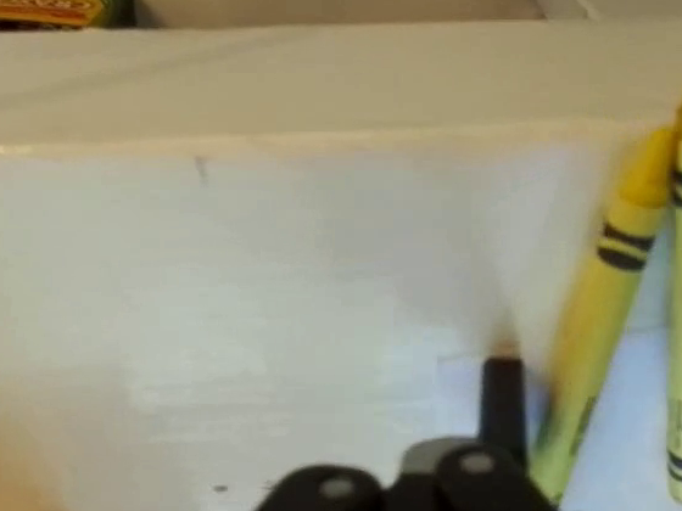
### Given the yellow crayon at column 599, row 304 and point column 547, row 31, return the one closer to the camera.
yellow crayon at column 599, row 304

